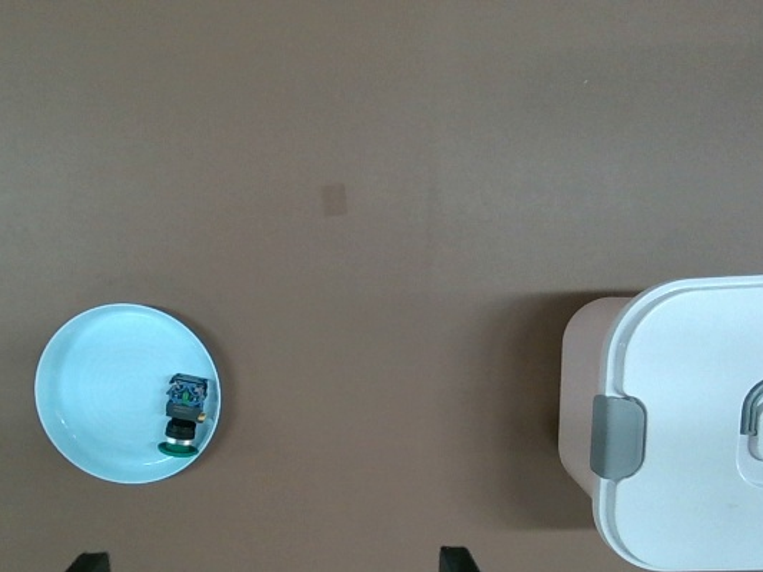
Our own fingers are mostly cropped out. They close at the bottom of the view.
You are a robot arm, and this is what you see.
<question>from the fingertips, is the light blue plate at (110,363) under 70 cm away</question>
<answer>Yes.</answer>
